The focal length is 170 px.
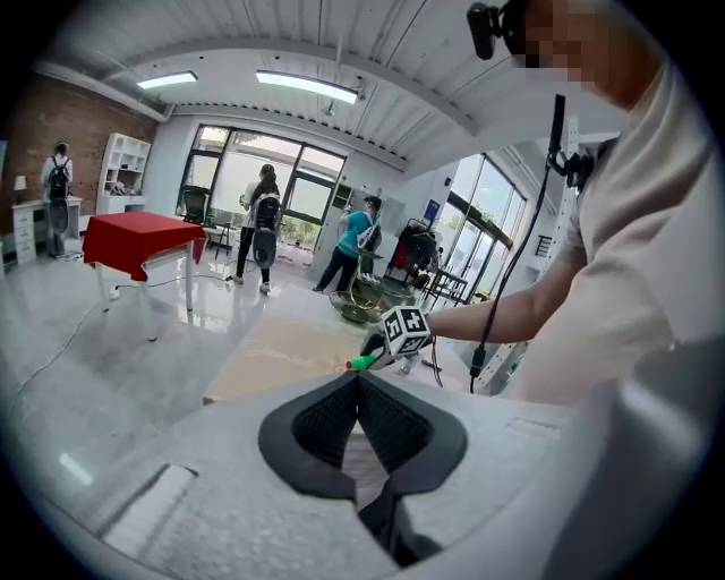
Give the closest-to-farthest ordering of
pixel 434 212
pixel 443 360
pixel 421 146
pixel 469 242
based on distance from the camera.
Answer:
pixel 443 360, pixel 421 146, pixel 434 212, pixel 469 242

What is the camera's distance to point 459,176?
3498 mm

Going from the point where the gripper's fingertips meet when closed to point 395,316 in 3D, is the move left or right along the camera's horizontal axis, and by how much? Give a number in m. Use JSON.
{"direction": "right", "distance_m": 0.064}

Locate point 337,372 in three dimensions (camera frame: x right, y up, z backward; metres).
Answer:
(-0.055, -0.208, -0.395)

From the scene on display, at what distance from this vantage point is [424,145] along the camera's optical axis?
7.608 feet

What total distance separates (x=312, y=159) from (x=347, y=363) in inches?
155.91

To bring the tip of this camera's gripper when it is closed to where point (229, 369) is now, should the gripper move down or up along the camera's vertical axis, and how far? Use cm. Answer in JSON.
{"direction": "down", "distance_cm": 11.1}

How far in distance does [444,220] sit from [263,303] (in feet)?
13.875

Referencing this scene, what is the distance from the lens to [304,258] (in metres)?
3.330

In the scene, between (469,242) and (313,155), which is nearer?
(313,155)

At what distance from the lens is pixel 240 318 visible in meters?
1.507

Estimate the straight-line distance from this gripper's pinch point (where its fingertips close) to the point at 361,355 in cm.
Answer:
35.9

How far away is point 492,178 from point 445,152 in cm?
322.0

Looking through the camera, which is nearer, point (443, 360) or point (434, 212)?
point (443, 360)

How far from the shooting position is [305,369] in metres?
0.364

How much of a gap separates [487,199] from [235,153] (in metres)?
6.364

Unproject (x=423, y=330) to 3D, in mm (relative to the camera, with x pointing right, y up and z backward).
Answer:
(124, -83, -317)

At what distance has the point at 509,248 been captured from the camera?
14.695 feet

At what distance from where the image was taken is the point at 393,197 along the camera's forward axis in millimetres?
3257

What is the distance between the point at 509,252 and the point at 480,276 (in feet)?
4.875

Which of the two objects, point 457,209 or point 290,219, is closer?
point 290,219

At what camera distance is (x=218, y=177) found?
2658mm

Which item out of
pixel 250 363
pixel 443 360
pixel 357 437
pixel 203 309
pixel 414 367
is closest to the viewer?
pixel 357 437

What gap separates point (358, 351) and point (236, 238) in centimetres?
321.3

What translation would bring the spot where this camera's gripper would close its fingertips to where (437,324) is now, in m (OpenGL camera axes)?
(0.166, -0.028, -0.247)

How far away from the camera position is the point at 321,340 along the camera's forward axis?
1.602 feet

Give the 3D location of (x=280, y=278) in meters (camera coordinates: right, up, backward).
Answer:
(-1.313, 0.162, -2.705)
